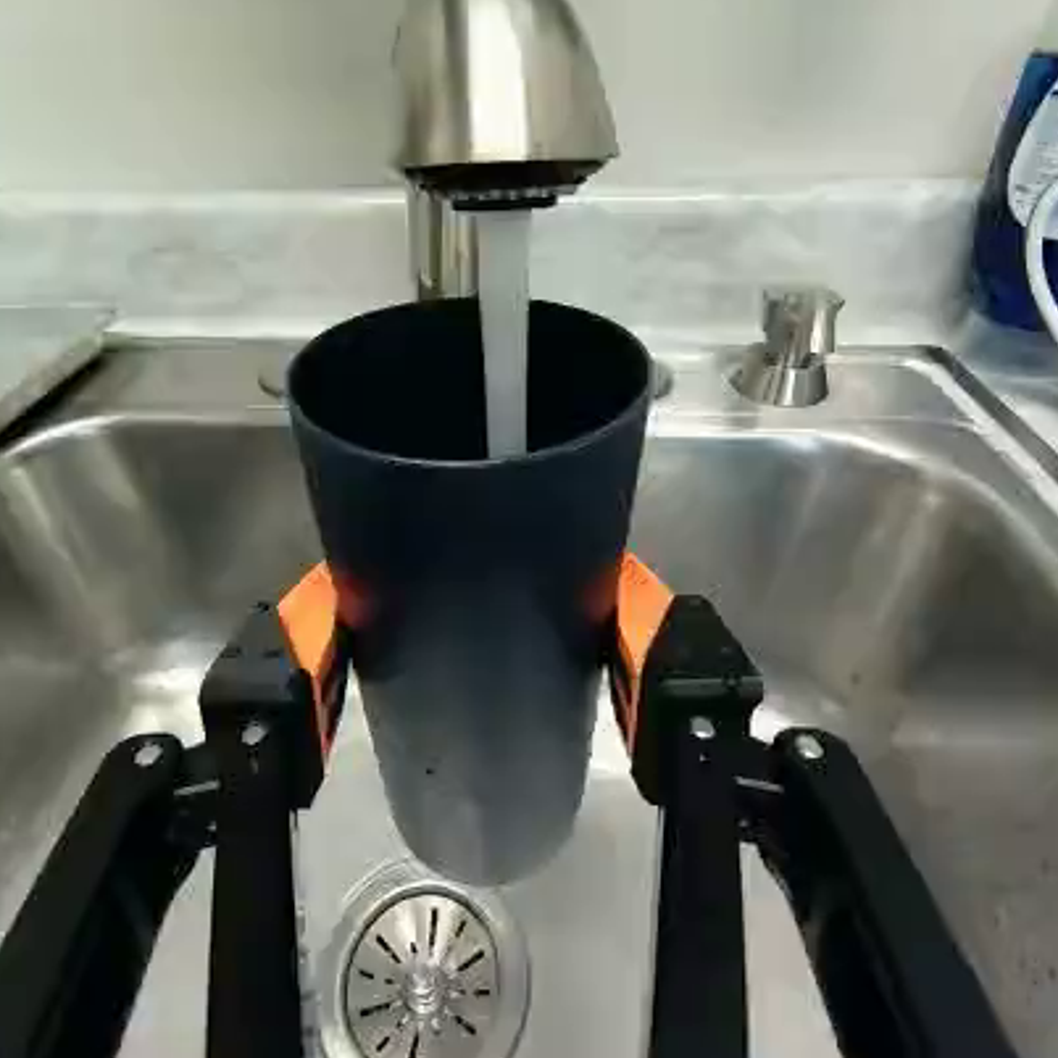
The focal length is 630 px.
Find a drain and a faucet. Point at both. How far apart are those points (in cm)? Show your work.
Drain: at (427, 988), depth ≈ 34.4 cm
Faucet: at (782, 372), depth ≈ 36.9 cm
Gap in the image plane ≈ 39.8 cm
Depth gap = 36.9 − 34.4 = 2.5 cm
Distance = √(gap in the image plane² + depth gap²) = √(39.8² + 2.5²) = 39.9 cm
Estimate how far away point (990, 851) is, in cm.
27.4
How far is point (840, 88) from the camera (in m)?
0.383
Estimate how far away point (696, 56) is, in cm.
38.3
